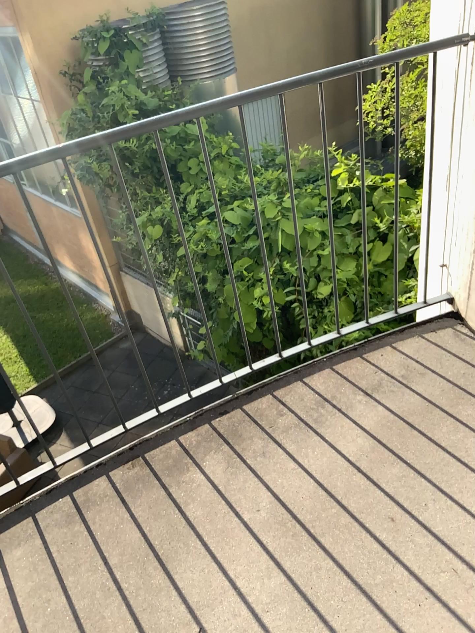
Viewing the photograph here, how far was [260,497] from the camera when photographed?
5.30 ft

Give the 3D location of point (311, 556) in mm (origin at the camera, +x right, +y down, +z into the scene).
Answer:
(198, 654, 1440)

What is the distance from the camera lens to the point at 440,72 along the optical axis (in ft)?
6.19

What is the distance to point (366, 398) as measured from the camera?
1865 millimetres

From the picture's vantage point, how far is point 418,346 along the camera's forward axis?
2.04 meters

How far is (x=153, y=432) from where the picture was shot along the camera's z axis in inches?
75.0

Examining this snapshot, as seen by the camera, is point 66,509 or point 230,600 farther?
point 66,509

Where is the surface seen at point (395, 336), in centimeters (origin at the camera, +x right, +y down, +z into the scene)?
(62, 8, 209)

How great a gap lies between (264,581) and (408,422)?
695 mm

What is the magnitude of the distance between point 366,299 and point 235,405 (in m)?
2.47

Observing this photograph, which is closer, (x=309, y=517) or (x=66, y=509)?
(x=309, y=517)

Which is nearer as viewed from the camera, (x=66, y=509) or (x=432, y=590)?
(x=432, y=590)

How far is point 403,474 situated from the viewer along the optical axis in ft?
5.24

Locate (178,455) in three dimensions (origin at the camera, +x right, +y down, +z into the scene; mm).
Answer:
(-204, 474, 1797)

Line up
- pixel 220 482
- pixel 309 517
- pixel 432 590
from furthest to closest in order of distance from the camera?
pixel 220 482, pixel 309 517, pixel 432 590

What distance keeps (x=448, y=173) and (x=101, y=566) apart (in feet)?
5.74

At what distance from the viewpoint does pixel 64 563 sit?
1530mm

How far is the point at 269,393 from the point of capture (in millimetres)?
1961

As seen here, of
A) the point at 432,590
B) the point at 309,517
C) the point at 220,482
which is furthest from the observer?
the point at 220,482

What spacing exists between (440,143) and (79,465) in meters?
1.74

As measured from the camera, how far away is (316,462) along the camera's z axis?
168 centimetres

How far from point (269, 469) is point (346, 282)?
275 centimetres

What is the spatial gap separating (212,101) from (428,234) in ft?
3.96
